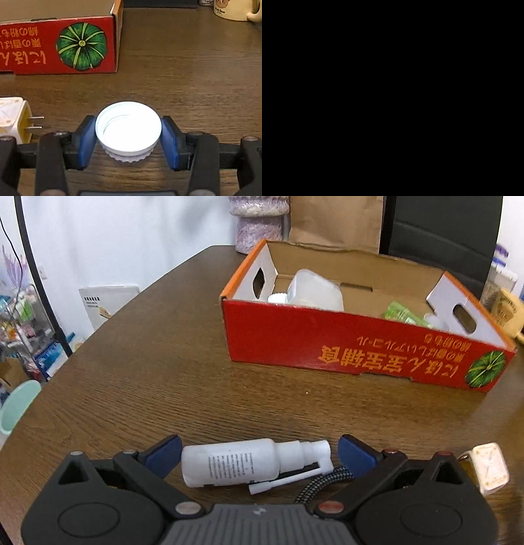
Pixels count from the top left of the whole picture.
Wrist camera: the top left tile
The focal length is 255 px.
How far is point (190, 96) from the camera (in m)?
0.255
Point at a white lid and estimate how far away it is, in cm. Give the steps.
Position in the image: (128, 131)
Edge pixels: (95, 123), (158, 139)
Size in pixels = √((158 - 95)² + (139 - 123)²) = 65 px
Physical size ≈ 3.5 cm
Distance from the camera = focal length · physical size / size in pixels = 255 · 3.5 / 65 = 13.7 cm
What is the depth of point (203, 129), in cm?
21.1
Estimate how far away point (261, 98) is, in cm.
24.4
